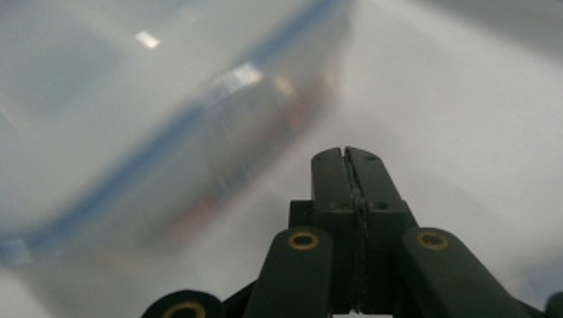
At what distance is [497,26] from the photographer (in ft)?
0.561

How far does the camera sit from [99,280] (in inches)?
5.79

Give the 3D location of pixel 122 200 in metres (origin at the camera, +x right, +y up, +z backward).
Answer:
(-0.065, -0.017, -0.160)

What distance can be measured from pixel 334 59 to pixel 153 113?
0.284 ft

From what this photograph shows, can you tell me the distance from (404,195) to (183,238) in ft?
0.287

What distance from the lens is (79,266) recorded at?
0.150m

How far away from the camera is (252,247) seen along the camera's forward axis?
14.4 cm

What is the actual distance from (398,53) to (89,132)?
5.74 inches

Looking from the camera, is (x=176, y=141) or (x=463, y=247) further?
(x=176, y=141)

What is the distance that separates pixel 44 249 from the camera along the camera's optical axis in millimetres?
156

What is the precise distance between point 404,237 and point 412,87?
11.1cm

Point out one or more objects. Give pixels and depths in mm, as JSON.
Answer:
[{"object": "box", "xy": [115, 80], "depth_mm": 187}]

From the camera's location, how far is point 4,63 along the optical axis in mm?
200

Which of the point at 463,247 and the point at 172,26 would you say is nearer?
the point at 463,247

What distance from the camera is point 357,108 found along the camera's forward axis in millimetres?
163

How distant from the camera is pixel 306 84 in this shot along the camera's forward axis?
17.2 cm

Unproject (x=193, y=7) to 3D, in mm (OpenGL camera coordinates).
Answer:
(-46, 79, -201)

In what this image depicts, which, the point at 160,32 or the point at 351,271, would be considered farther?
the point at 160,32
